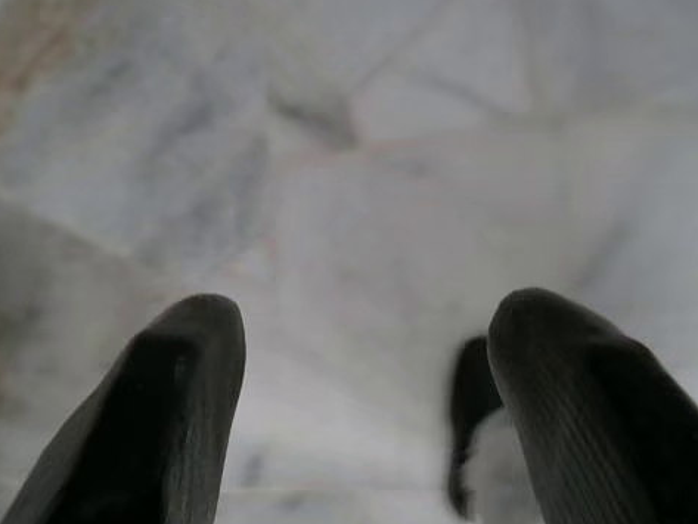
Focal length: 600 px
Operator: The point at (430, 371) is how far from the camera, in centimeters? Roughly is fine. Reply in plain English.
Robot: The camera is separated from the point at (430, 371) by 67 cm.
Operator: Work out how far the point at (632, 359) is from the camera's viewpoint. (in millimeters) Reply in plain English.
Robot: Along the camera's viewing axis, the point at (632, 359) is 72 mm out.
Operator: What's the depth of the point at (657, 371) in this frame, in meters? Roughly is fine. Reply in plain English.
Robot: The distance between the lens and the point at (657, 371) is 0.07 m.
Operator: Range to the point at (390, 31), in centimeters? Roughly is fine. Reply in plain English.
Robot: Relative to the camera, the point at (390, 31) sits at a depth of 70 cm.
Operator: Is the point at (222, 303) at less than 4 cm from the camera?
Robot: No
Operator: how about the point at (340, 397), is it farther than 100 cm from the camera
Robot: No
